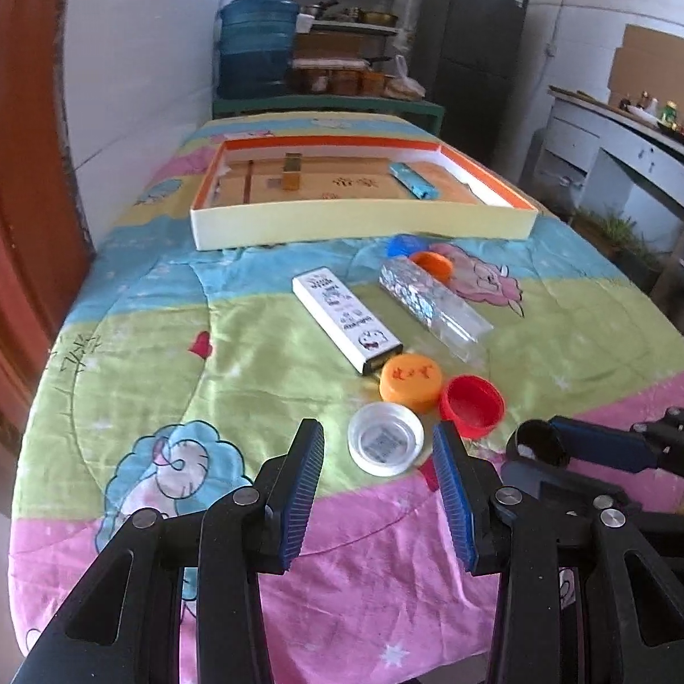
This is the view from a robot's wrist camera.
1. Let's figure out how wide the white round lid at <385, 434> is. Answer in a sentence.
The white round lid at <385, 434> is approximately 3.2 cm in width.
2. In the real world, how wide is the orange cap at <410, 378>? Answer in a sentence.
The orange cap at <410, 378> measures 2.9 cm across.
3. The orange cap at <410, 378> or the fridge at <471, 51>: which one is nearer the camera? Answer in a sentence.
Out of the orange cap at <410, 378> and the fridge at <471, 51>, closest to the camera is the orange cap.
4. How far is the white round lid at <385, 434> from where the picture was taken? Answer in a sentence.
The depth of the white round lid at <385, 434> is 15.1 cm.
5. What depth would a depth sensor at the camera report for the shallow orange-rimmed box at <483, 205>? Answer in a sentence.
The estimated depth of the shallow orange-rimmed box at <483, 205> from the camera is 27.7 cm.
